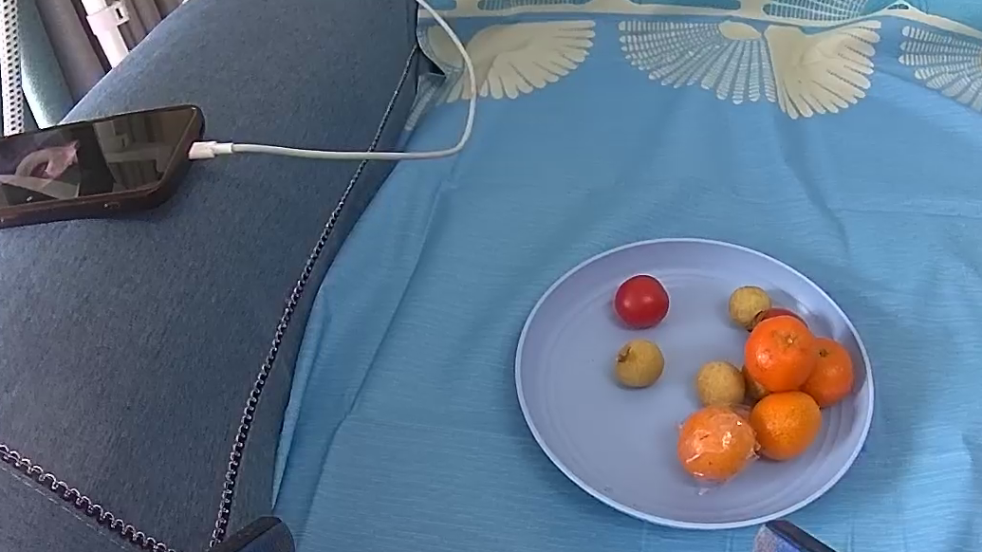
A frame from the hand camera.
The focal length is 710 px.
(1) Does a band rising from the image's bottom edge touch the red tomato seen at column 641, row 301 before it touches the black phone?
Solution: yes
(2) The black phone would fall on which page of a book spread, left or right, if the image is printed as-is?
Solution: left
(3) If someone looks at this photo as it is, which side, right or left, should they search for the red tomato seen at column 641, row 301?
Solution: right
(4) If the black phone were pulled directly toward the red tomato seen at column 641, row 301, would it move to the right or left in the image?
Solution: right
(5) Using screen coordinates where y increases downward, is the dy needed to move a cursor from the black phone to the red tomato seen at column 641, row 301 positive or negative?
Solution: positive
